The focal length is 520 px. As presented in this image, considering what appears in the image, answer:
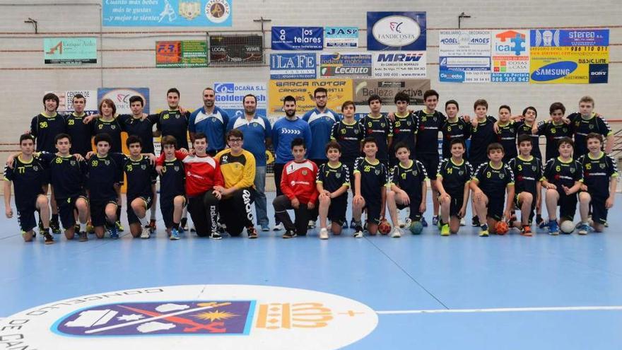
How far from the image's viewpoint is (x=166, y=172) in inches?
264

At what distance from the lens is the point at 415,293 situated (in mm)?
3676

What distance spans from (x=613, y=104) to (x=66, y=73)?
14.6 m

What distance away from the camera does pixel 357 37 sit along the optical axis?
45.9ft

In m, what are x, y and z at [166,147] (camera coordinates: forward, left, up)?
(6.72, 1.86, 0.36)

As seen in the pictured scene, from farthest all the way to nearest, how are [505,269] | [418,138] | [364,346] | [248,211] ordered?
[418,138], [248,211], [505,269], [364,346]

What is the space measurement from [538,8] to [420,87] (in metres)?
3.71

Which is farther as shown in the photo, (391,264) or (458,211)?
(458,211)

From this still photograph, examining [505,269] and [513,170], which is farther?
[513,170]

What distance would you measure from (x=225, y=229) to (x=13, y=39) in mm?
10622

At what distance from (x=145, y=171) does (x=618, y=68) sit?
1270 centimetres

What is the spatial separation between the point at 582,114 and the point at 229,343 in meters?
6.74

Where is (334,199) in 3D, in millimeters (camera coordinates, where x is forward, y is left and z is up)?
(6766, -307, -321)

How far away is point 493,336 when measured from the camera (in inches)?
109

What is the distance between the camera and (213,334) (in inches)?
110

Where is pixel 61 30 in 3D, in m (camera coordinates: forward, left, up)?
(13.89, 6.63, 3.84)

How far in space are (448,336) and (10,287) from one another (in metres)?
3.20

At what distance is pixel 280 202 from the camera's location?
6633 mm

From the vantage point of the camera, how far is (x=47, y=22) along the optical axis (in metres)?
13.9

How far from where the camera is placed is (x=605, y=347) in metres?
2.59

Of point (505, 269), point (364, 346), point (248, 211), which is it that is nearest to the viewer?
point (364, 346)

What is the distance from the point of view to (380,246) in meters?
5.77
